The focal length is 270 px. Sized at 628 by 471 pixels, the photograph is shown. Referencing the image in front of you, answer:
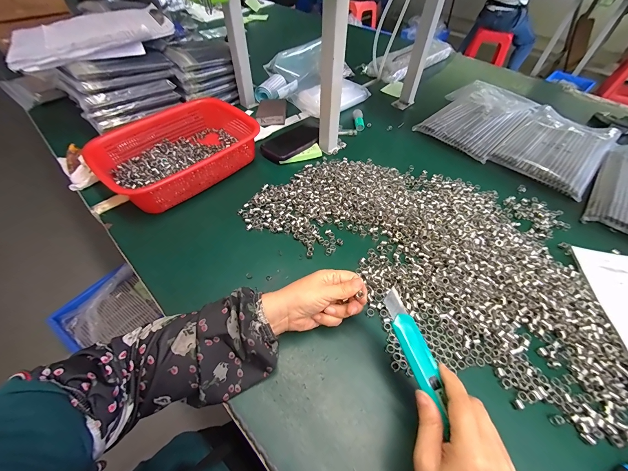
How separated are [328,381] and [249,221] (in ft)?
0.93

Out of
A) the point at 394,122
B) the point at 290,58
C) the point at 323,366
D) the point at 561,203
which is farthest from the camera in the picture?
the point at 290,58

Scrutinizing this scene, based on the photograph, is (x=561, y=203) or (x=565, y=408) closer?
(x=565, y=408)

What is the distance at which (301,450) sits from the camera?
28.2 cm

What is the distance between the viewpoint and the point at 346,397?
314mm

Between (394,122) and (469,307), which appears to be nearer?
(469,307)

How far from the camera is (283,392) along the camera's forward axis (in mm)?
316

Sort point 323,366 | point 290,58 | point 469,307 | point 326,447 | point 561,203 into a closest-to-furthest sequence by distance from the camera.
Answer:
point 326,447 → point 323,366 → point 469,307 → point 561,203 → point 290,58

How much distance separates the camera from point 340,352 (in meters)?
0.34

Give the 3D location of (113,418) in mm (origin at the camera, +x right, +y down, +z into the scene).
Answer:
(-182, 166, 245)

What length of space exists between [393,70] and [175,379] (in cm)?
95.4

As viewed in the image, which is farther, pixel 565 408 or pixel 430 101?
pixel 430 101

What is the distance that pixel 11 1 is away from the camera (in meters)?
0.94

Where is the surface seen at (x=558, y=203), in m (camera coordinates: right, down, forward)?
(0.477, -0.062, 0.527)

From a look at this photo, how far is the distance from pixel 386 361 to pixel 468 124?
621 millimetres

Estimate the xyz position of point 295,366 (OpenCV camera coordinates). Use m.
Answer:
(-0.023, 0.161, 0.332)

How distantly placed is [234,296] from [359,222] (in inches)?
10.00

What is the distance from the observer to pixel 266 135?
2.120ft

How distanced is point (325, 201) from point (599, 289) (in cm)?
43.3

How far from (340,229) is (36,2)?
4.771 feet

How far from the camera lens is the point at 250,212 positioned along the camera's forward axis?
48.7cm

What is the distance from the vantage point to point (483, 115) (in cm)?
68.7

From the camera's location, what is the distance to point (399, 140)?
67.5 cm
